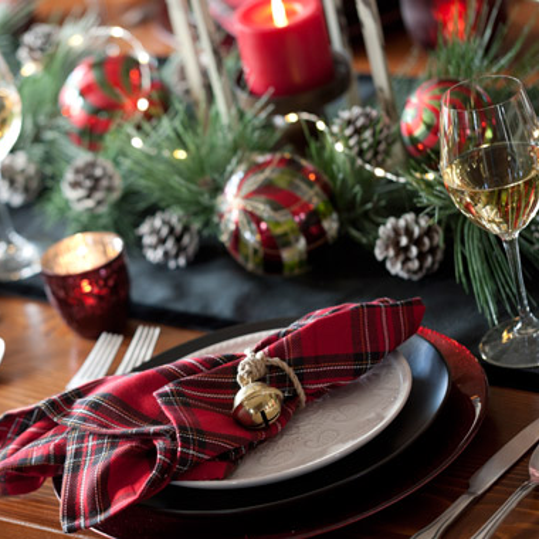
straight-line distance the red plaid napkin located at (x=173, y=417) to the wine glass located at (x=501, y=200) - 28cm
lens-to-white dinner plate located at (x=319, y=423) distance - 114cm
the wine glass located at (x=501, y=200) observed depth - 114cm
